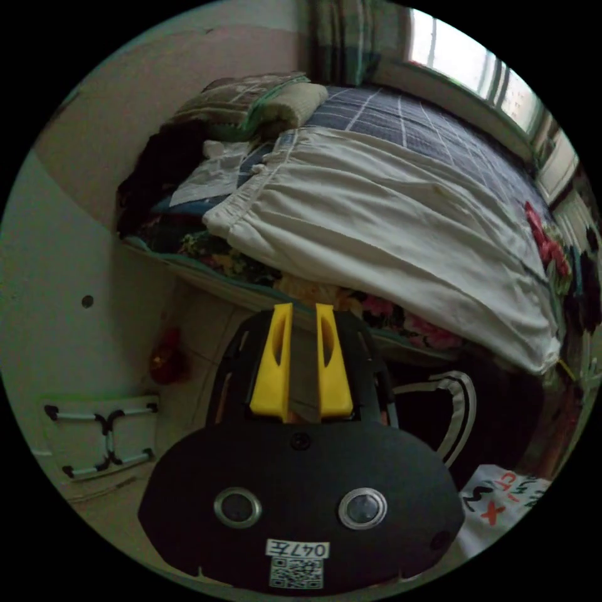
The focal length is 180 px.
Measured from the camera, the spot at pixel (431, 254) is 236 millimeters away.
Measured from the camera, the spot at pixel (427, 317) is 218 millimeters away.
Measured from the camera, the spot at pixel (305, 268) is 238 millimeters away.
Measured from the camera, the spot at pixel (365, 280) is 223 millimeters away.
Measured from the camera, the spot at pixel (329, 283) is 254 millimeters away.
